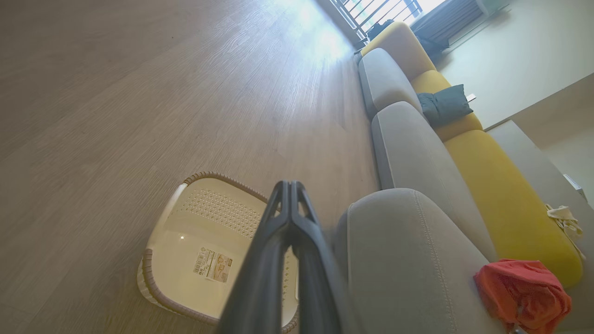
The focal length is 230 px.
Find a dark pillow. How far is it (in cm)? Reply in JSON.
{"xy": [445, 104], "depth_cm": 182.1}
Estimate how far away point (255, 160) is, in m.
0.741
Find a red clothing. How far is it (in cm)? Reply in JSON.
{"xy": [522, 292], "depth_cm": 45.4}
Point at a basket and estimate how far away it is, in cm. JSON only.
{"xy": [186, 232], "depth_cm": 47.5}
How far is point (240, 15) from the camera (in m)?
1.189
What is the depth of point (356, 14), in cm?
325.7
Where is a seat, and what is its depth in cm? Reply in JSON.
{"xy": [408, 260], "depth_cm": 51.9}
